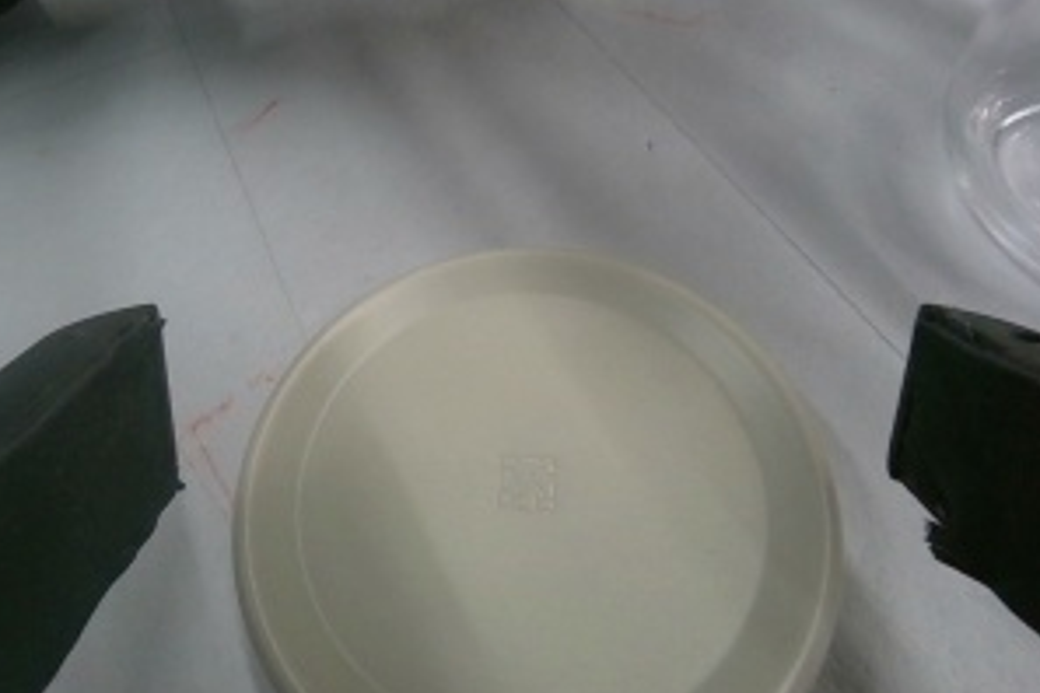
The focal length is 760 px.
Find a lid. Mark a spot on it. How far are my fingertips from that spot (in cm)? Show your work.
Where the fingertips would meet: pixel (521, 334), depth: about 11.2 cm
Lid: pixel (537, 523), depth: about 10.1 cm
Ahead = object depth - fingertip depth = 10.1 - 11.2 = -1.1 cm
Right of the fingertips: about 0.1 cm
Down from the fingertips: about 2.5 cm
Distance = sqrt(ahead^2 + right^2 + down^2) = sqrt((-1.1)^2 + 0.1^2 + 2.5^2) = 2.7 cm
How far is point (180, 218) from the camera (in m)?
0.164
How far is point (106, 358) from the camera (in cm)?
7.3
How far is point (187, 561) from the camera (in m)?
0.120
